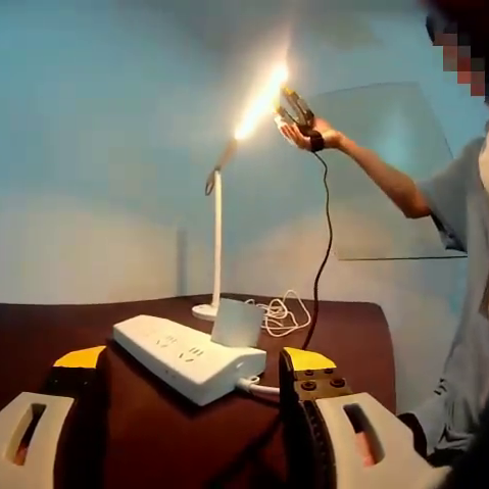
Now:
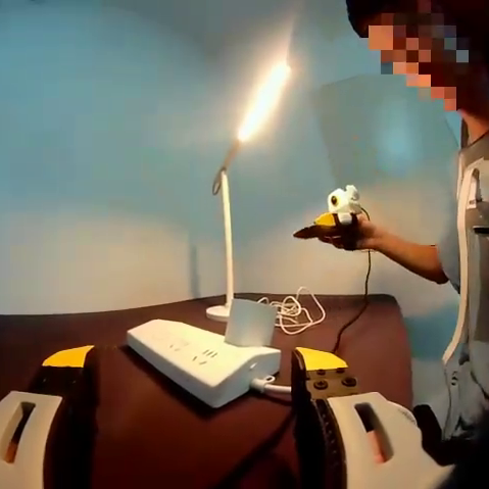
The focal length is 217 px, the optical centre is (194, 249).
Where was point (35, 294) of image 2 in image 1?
[22, 284]
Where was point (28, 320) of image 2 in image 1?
[14, 309]
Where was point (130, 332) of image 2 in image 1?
[116, 326]
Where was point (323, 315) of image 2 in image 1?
[308, 320]
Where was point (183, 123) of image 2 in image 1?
[180, 121]
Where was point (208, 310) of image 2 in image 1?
[194, 309]
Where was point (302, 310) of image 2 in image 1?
[288, 314]
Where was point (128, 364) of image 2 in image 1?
[113, 359]
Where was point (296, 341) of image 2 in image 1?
[281, 343]
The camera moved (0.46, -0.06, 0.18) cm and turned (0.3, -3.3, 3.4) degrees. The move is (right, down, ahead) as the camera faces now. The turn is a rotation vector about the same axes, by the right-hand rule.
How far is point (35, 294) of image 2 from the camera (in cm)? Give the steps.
In image 1: (22, 284)
Lens distortion: too large to triangulate
Depth ≈ 46.1 cm
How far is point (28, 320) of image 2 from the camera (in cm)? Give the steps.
In image 1: (14, 309)
Lens distortion: too large to triangulate
Depth ≈ 39.4 cm
